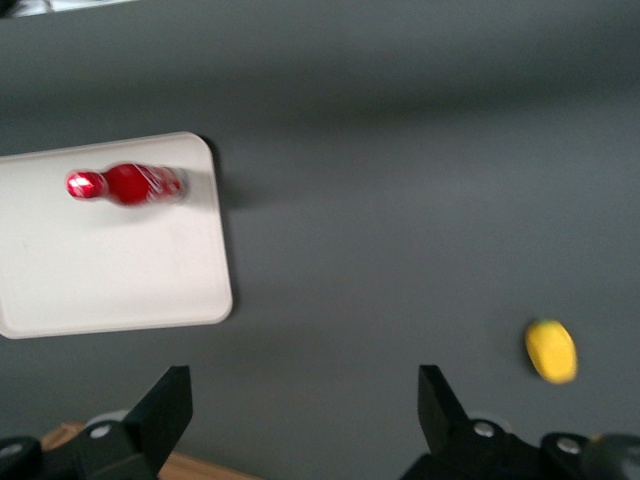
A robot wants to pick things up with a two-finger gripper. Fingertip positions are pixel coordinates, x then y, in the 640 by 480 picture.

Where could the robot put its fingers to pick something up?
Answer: [[516, 355], [576, 342]]

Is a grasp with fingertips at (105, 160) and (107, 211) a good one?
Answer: Yes

